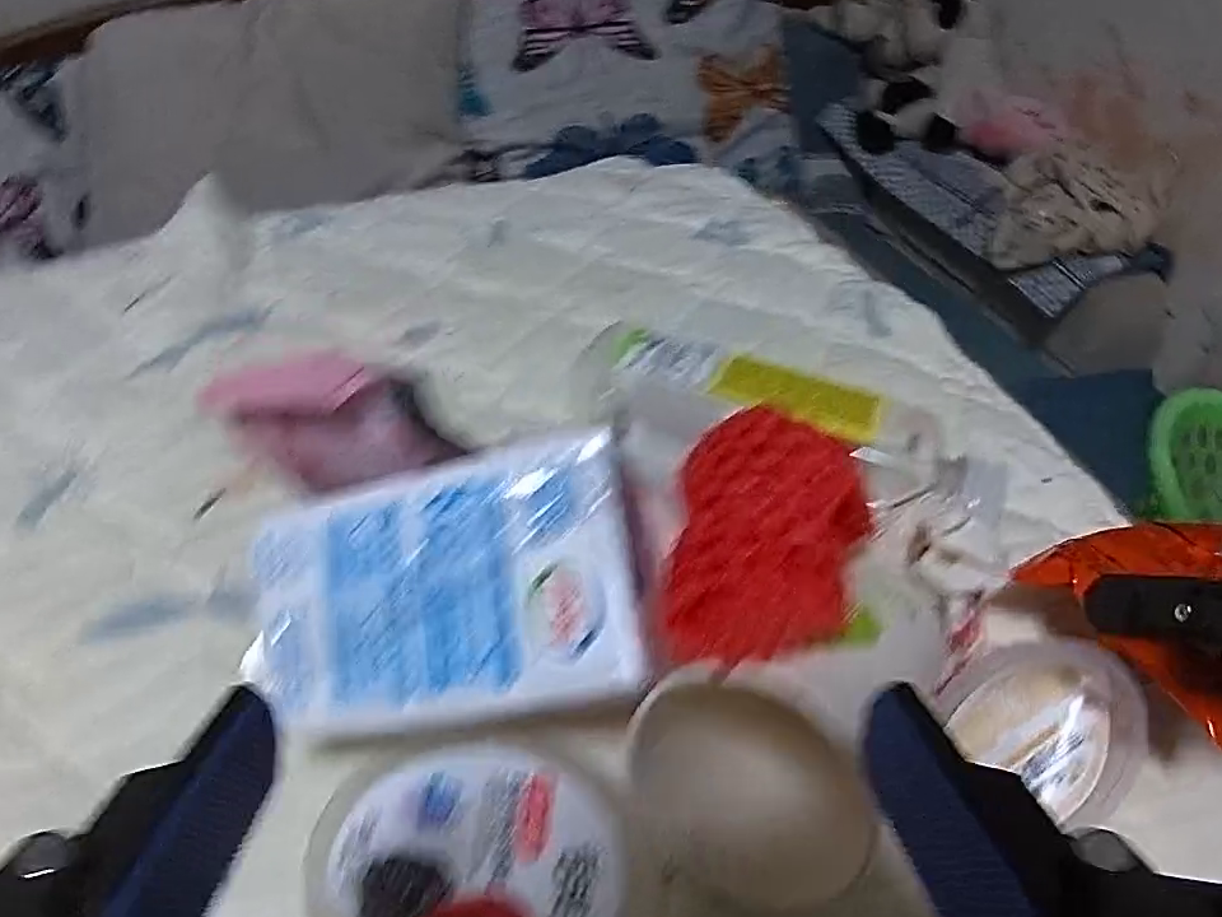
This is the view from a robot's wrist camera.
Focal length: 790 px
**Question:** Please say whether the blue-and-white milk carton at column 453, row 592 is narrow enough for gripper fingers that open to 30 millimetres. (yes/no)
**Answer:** No

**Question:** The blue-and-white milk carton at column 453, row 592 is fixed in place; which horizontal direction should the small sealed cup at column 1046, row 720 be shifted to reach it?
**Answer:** Left

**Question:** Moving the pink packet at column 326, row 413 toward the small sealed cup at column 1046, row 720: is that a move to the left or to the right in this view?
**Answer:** Right

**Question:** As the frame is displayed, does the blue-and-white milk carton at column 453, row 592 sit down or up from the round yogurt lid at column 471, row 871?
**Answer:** Up

